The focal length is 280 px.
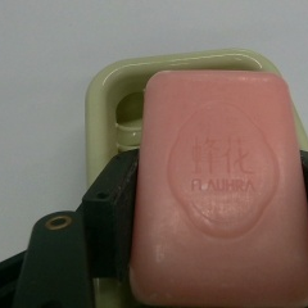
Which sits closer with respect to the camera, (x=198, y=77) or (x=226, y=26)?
(x=198, y=77)

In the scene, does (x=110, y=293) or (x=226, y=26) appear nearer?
(x=110, y=293)

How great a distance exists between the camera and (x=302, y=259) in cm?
6.9

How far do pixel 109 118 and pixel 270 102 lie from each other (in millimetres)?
64

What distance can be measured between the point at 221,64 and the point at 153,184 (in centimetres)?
7.3

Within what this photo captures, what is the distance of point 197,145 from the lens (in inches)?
3.21

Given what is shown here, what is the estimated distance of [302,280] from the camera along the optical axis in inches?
2.66

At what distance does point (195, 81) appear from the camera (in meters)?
0.090

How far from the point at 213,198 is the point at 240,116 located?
0.027 m

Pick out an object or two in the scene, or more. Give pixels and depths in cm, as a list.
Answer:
- soap dish [107,97]: 11.9 cm

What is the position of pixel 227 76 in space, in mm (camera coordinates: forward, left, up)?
(90, -24, 26)

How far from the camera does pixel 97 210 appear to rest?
0.228ft

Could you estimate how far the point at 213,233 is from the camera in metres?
0.072

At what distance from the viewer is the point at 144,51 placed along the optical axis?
16.7 centimetres

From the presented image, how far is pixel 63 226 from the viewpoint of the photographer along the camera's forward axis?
0.220ft

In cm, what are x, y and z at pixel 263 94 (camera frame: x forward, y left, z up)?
(8.6, -3.5, 1.9)

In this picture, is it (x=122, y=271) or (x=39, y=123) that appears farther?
(x=39, y=123)

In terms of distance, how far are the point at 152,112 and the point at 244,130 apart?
2.9 cm
